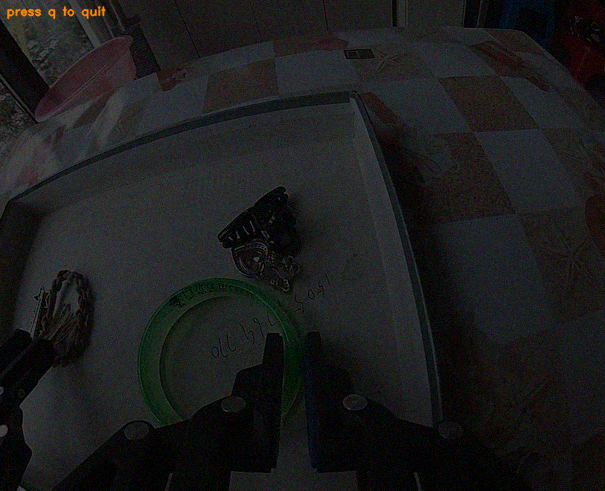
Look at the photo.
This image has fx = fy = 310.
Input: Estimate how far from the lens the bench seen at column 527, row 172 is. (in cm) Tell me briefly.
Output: Roughly 15.7 cm.
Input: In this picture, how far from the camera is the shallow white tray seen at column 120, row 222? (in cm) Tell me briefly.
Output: Looks like 17.9 cm.
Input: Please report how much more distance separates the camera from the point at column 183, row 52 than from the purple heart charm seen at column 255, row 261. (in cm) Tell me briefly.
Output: 99.4 cm more distance.
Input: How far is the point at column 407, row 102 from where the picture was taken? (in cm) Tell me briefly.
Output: Looks like 19.8 cm.
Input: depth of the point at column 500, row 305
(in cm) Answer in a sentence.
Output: Its depth is about 12.6 cm.
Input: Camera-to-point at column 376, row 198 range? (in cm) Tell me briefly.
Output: Maybe 14.8 cm.
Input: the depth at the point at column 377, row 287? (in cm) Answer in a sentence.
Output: I'd say 13.9 cm.
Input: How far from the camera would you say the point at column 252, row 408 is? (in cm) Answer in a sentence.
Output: The camera is 7.5 cm from the point at column 252, row 408.
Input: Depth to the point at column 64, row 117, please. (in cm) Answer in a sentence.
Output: It's 28.9 cm away.
